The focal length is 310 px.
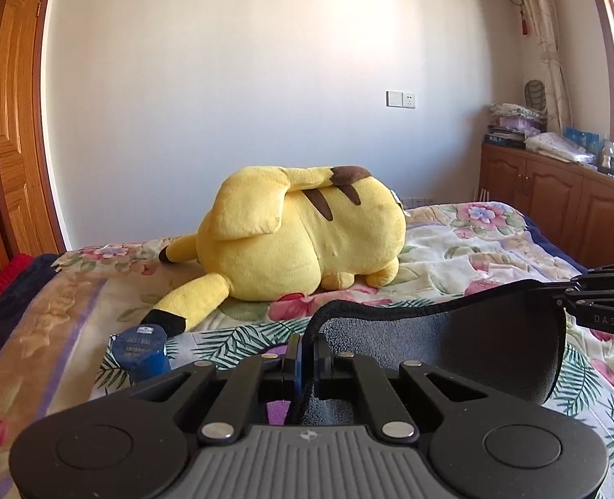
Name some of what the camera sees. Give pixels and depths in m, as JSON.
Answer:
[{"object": "blue cup", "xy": [141, 356], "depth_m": 0.266}, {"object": "towel", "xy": [450, 347], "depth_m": 0.186}, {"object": "yellow plush toy", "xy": [302, 236], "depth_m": 0.497}]

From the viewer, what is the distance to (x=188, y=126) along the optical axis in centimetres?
127.6

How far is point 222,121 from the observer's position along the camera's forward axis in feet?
4.267

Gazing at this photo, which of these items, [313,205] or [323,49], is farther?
[323,49]

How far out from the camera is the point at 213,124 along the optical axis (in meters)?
1.297

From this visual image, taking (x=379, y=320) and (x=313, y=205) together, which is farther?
(x=313, y=205)

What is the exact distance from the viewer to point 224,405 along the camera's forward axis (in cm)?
6.7

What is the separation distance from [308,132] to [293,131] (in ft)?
0.235

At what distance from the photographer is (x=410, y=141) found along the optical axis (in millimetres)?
1489

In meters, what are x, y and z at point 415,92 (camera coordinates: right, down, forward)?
(0.567, -0.837, 1.389)

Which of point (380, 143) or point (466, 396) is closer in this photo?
point (466, 396)

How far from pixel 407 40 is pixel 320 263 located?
1.451 metres

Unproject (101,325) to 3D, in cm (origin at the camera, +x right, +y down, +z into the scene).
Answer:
(-34.1, 11.9, 40.8)

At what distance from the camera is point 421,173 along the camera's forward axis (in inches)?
61.82

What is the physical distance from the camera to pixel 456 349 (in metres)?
0.186

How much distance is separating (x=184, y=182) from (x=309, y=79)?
0.772 m

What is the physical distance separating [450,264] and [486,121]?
56.22 inches

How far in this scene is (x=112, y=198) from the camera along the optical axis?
4.340ft
